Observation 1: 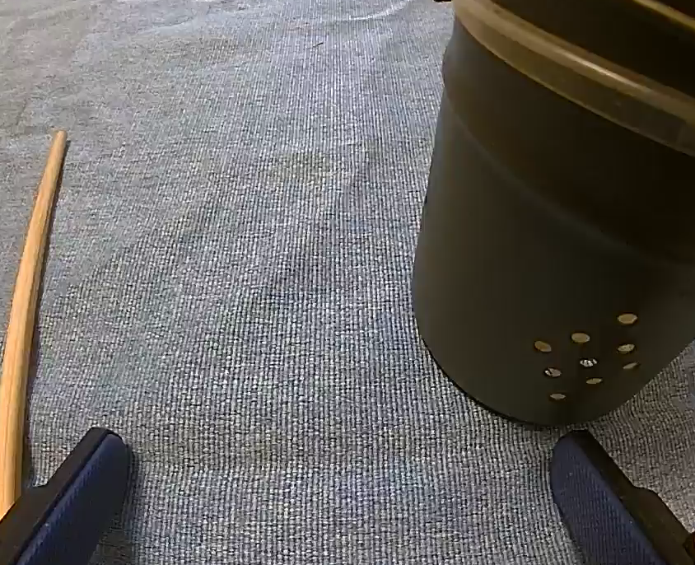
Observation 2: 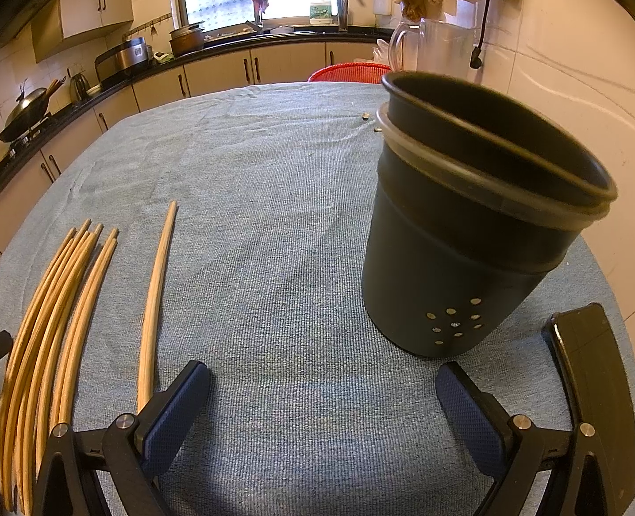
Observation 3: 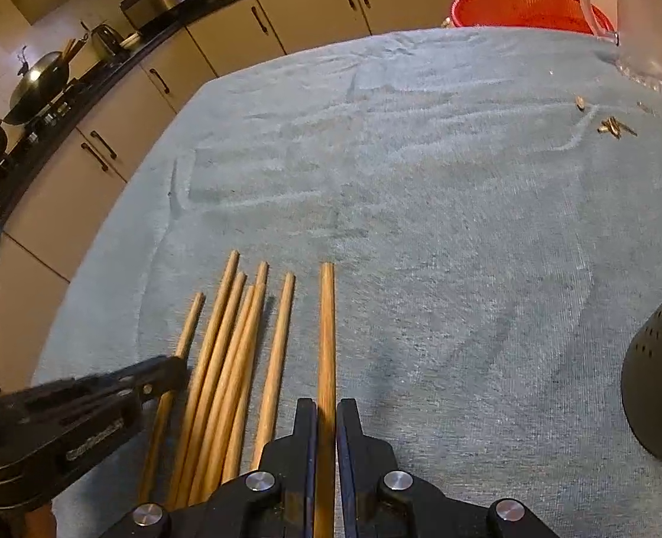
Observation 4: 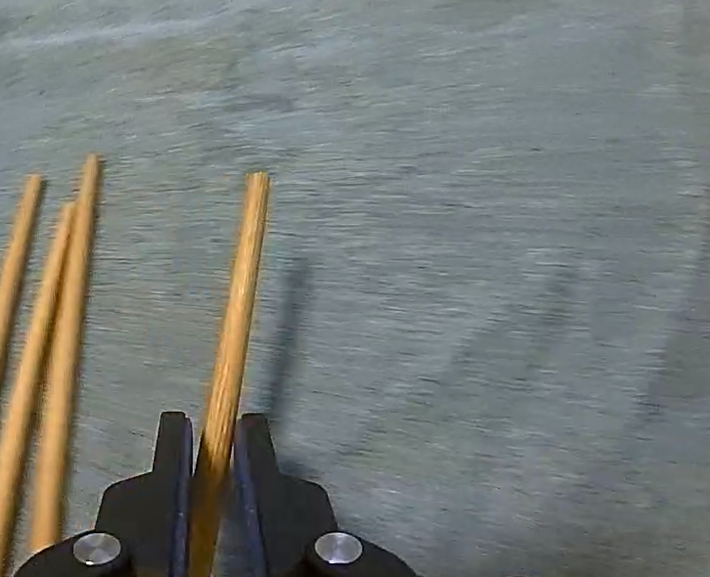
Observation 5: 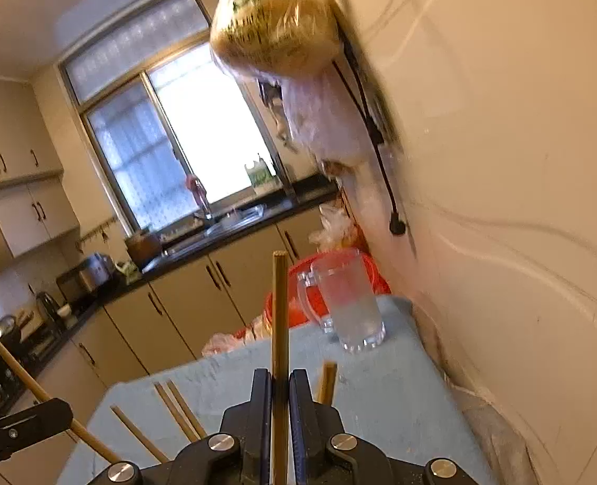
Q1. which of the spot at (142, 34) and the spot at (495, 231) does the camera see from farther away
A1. For the spot at (142, 34) versus the spot at (495, 231), the deeper object is the spot at (142, 34).

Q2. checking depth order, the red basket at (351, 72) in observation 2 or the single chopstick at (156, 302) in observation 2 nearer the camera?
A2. Of the two, the red basket at (351, 72) in observation 2 and the single chopstick at (156, 302) in observation 2, the one nearest the camera is the single chopstick.

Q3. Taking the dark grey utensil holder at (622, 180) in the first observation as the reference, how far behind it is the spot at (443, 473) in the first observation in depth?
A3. The spot at (443, 473) in the first observation sits deeper in the scene than the dark grey utensil holder at (622, 180) in the first observation, by 53 mm.

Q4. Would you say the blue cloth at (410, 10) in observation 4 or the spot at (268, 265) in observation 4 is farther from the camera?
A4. Ranking the blue cloth at (410, 10) in observation 4 and the spot at (268, 265) in observation 4 by depth, the farther comes out as the blue cloth at (410, 10) in observation 4.

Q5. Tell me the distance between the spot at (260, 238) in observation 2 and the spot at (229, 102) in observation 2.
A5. The direct distance between the spot at (260, 238) in observation 2 and the spot at (229, 102) in observation 2 works out to 332 mm.

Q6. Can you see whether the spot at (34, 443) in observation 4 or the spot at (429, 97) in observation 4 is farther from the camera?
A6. Between the spot at (34, 443) in observation 4 and the spot at (429, 97) in observation 4, the greater distance from the camera belongs to the spot at (429, 97) in observation 4.

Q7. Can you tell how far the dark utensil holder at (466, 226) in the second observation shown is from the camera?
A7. The distance between the lens and the dark utensil holder at (466, 226) in the second observation shown is 57 mm.

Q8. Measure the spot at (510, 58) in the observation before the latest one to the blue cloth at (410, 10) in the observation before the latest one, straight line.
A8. Straight-line distance, the spot at (510, 58) in the observation before the latest one to the blue cloth at (410, 10) in the observation before the latest one: 40 mm.

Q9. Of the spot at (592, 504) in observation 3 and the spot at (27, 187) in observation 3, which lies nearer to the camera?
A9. Looking at the spot at (592, 504) in observation 3 and the spot at (27, 187) in observation 3, what sits nearer the lens is the spot at (592, 504) in observation 3.

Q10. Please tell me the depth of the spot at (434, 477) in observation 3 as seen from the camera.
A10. The spot at (434, 477) in observation 3 appears at a camera distance of 135 mm.

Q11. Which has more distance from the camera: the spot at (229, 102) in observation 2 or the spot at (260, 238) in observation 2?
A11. Of the spot at (260, 238) in observation 2 and the spot at (229, 102) in observation 2, the more remote from the camera is the spot at (229, 102) in observation 2.

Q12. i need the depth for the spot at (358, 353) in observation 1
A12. The image puts the spot at (358, 353) in observation 1 at a depth of 126 mm.

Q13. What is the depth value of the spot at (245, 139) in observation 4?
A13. Seen from the camera, the spot at (245, 139) in observation 4 lies at a depth of 181 mm.

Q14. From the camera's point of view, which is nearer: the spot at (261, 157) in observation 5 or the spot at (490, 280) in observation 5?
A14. Looking at the spot at (261, 157) in observation 5 and the spot at (490, 280) in observation 5, what sits nearer the lens is the spot at (490, 280) in observation 5.

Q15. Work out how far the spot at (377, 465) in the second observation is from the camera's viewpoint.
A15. The z-distance from the camera to the spot at (377, 465) in the second observation is 80 mm.

